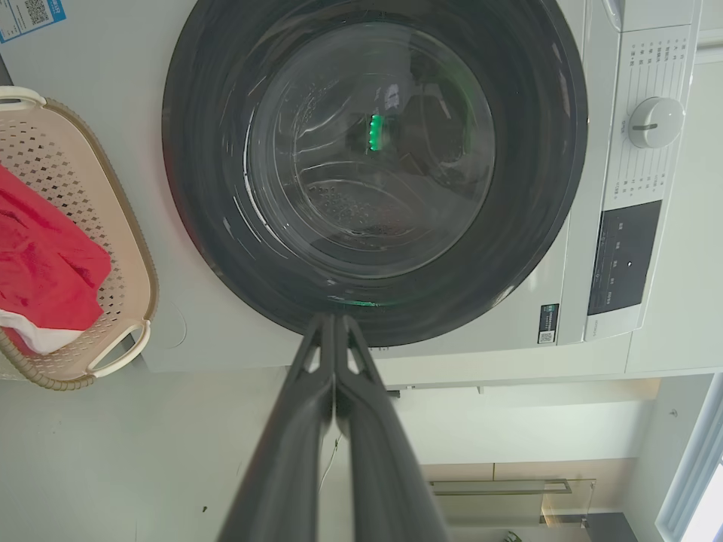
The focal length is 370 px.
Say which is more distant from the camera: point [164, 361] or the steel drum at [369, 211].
point [164, 361]
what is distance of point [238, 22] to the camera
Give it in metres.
0.36 m
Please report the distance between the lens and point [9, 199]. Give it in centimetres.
32 cm
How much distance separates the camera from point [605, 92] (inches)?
16 in
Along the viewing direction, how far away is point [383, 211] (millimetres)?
480 mm
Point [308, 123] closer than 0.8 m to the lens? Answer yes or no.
yes
